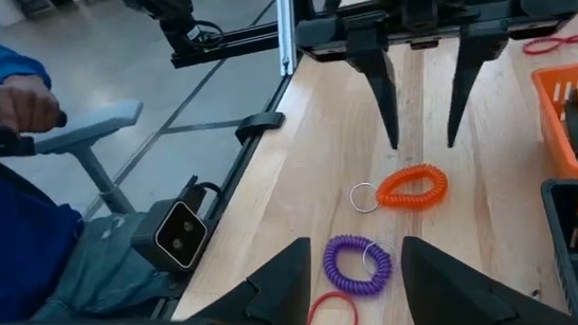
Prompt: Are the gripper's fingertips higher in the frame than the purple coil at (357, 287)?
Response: yes

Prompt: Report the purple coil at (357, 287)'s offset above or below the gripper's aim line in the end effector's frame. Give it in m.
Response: down: 0.084 meters

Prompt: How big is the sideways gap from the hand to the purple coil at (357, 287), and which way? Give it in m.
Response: right: 0.014 meters

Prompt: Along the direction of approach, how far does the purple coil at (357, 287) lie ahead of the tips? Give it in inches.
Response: around 3.9 inches

